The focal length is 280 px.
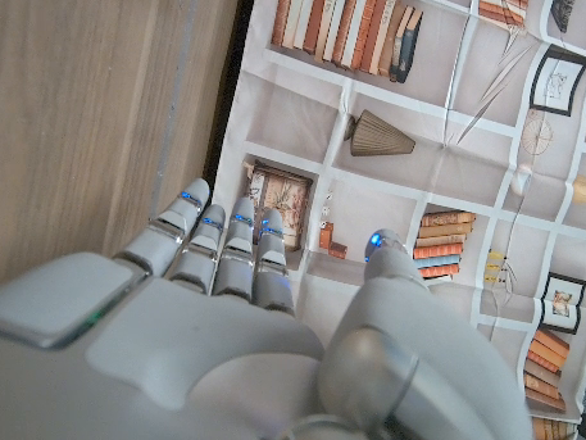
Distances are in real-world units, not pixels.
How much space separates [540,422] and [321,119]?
729 millimetres

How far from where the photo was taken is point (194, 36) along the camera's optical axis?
30.3 cm

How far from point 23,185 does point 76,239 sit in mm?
52

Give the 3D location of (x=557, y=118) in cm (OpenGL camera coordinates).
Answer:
(52.4, 18.5, -58.2)

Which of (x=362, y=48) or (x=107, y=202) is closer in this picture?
(x=107, y=202)

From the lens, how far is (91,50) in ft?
0.478

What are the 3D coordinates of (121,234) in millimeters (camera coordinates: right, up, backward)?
(-138, -11, -224)

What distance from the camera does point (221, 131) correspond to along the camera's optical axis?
0.501 metres

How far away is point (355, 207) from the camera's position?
54.4cm

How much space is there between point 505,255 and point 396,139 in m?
0.321

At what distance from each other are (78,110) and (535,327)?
0.798 meters

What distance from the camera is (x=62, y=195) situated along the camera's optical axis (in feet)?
0.476

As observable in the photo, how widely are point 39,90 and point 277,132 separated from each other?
0.403 meters

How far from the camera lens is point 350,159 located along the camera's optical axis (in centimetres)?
53.2

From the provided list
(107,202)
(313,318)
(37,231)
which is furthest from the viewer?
(313,318)

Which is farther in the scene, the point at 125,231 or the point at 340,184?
the point at 340,184

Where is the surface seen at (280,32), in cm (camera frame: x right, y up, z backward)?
(-2.3, 29.3, -49.0)

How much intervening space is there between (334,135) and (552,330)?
1.935 feet

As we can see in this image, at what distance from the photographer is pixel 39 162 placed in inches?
4.94

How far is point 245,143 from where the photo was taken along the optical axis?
49.4 centimetres

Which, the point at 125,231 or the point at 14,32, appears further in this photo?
the point at 125,231

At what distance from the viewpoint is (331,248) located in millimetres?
533

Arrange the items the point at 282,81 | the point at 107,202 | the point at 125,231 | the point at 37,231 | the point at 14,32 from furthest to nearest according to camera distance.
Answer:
the point at 282,81
the point at 125,231
the point at 107,202
the point at 37,231
the point at 14,32
